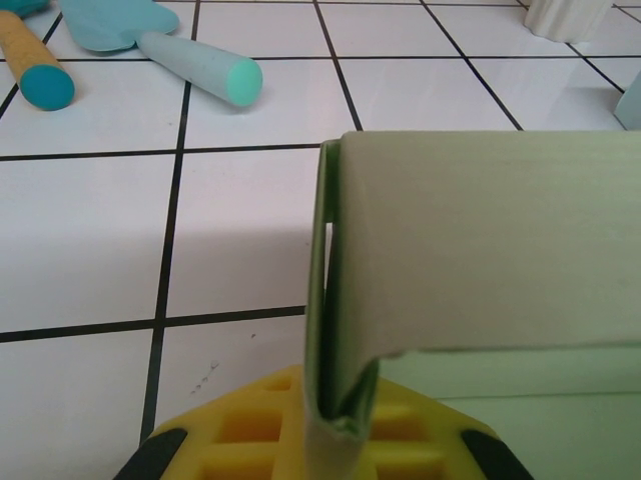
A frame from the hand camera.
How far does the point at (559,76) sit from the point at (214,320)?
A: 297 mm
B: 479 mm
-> A
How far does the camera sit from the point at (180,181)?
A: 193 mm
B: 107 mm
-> A
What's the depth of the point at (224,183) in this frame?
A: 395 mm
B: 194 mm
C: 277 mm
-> B
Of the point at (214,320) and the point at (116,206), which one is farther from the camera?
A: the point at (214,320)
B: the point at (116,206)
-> B
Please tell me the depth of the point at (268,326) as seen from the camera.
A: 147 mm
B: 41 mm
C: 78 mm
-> A
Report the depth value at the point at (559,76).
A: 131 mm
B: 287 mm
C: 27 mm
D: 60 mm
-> B
